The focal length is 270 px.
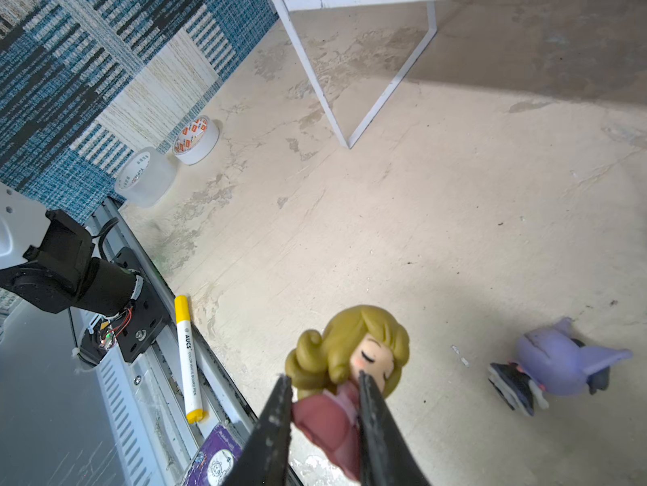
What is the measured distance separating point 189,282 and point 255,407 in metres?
0.19

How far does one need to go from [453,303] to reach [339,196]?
0.532ft

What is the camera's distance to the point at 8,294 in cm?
55.7

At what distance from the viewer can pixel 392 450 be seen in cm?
6.4

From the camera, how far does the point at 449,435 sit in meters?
0.19

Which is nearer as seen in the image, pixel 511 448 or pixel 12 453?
pixel 511 448

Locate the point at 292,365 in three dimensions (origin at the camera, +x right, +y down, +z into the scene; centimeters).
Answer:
(-1.1, 4.1, 9.9)

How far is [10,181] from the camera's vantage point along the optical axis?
498 millimetres

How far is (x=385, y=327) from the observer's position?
105mm

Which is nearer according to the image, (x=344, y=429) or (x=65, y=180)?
(x=344, y=429)

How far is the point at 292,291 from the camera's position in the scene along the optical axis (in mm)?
290

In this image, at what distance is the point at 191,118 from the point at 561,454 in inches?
30.74

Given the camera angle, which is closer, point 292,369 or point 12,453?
point 292,369

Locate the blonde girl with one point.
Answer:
(353, 349)

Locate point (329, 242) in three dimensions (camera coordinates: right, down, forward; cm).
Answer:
(0.7, 0.0, 29.7)

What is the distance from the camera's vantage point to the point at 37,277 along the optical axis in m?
0.29

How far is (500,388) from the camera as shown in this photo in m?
0.17

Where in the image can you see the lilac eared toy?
(559,369)

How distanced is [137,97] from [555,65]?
0.70m
